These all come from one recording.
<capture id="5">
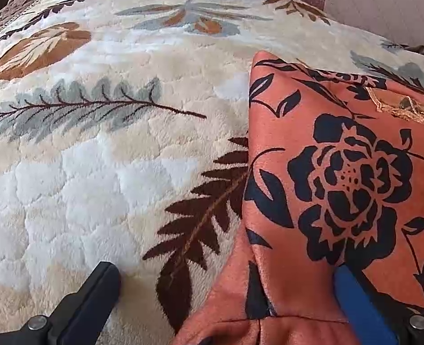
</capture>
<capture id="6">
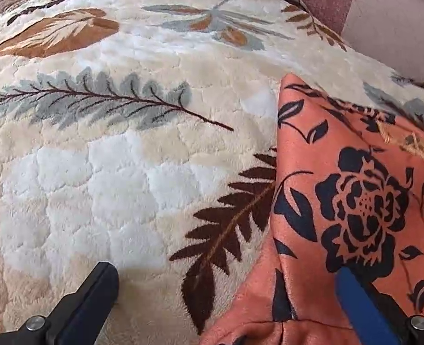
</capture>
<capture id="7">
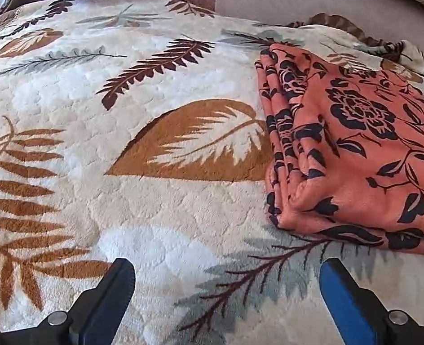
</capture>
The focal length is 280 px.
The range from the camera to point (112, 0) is 52.2 centimetres.
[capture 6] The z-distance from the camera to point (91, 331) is 8.0 centimetres.
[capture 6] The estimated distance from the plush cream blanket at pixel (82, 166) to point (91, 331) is 9.4 centimetres.
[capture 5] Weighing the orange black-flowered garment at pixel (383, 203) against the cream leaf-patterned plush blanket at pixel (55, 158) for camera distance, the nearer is the orange black-flowered garment.
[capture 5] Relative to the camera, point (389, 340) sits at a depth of 5.7 centimetres.
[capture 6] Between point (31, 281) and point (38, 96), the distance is 13.9 centimetres.
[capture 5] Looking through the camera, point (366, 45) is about 28.2 centimetres away.
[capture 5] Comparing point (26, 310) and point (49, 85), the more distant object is point (49, 85).
